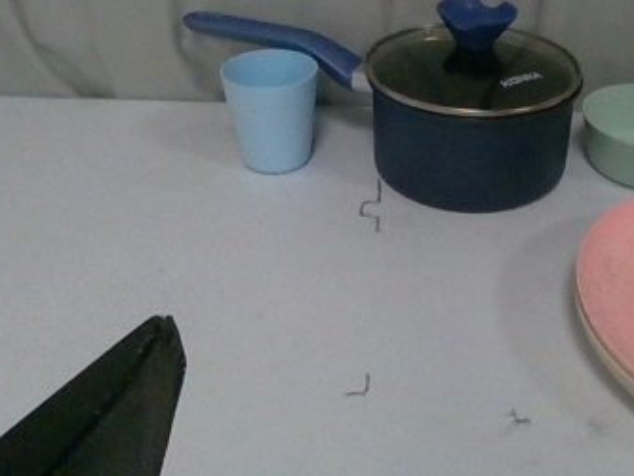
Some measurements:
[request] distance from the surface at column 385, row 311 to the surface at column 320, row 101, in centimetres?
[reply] 29.5 centimetres
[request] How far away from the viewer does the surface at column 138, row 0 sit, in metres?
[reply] 0.655 metres
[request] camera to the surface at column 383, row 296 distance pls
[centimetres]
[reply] 49.6 centimetres
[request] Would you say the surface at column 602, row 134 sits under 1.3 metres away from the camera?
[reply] yes
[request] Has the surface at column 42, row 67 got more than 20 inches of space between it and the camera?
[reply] yes
